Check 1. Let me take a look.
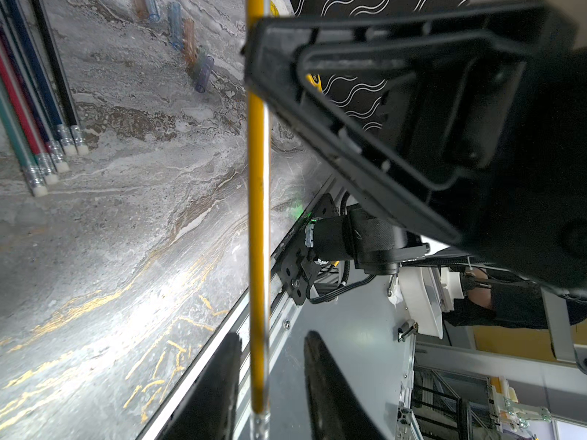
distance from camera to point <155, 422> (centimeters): 19
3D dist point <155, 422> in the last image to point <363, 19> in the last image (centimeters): 26
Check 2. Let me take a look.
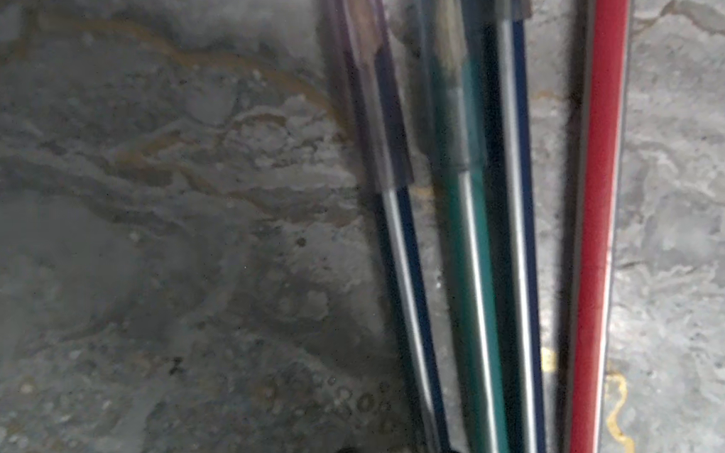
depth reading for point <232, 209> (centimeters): 9
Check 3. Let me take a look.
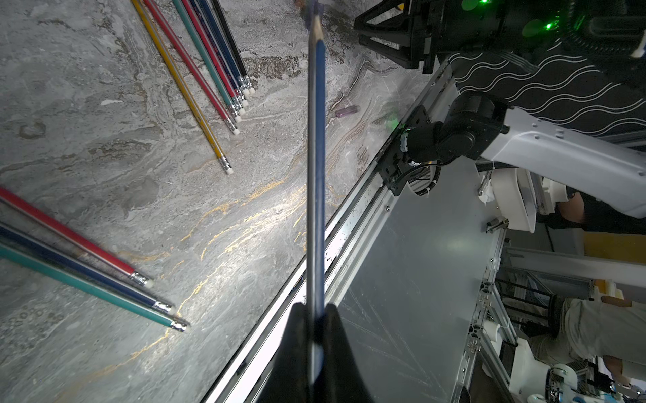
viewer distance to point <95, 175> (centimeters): 18
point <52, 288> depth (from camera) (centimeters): 17
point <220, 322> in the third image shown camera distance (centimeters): 23
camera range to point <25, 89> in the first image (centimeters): 14
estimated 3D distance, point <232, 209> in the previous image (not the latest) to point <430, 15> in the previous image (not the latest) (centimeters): 5
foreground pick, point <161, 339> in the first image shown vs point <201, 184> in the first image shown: point <161, 339> in the first image shown
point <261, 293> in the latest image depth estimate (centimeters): 26
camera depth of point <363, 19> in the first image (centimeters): 7
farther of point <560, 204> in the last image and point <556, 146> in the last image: point <560, 204> in the last image
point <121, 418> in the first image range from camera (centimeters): 17
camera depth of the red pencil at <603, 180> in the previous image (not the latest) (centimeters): 9
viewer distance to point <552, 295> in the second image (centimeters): 10
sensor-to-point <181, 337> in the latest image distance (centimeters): 21
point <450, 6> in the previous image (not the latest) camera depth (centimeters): 8
